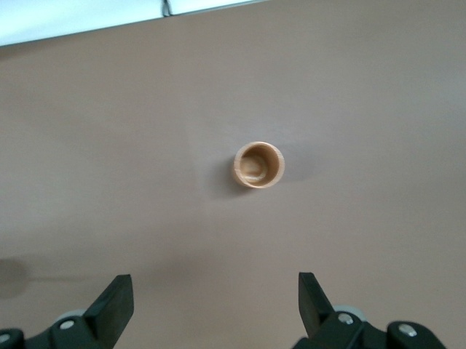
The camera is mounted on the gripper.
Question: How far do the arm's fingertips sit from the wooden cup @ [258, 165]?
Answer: The gap is 43.9cm.

